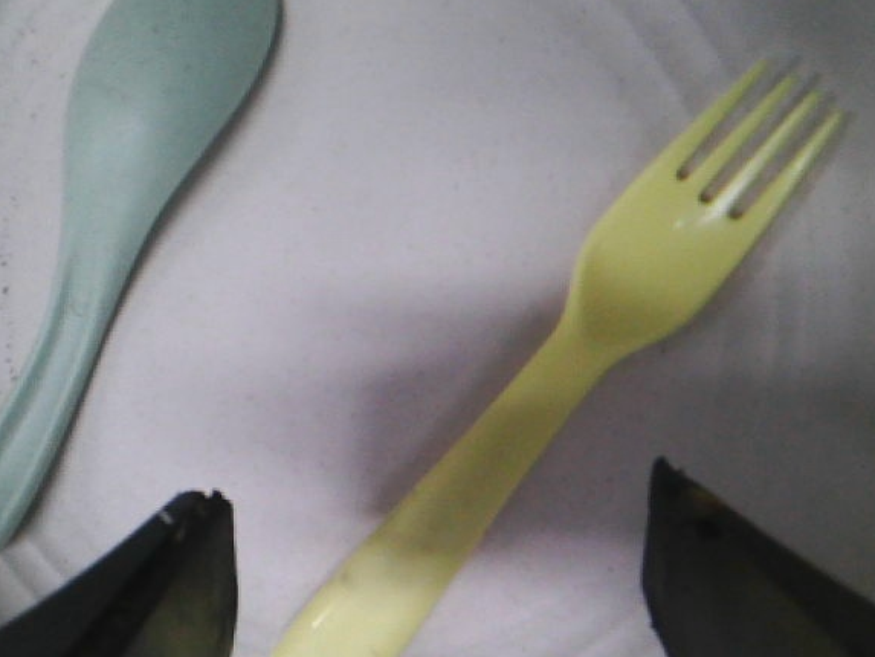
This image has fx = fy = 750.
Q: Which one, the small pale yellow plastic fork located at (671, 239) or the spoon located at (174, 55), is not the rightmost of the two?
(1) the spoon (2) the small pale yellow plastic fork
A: (1) the spoon
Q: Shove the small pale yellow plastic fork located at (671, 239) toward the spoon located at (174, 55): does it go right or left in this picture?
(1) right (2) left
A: (2) left
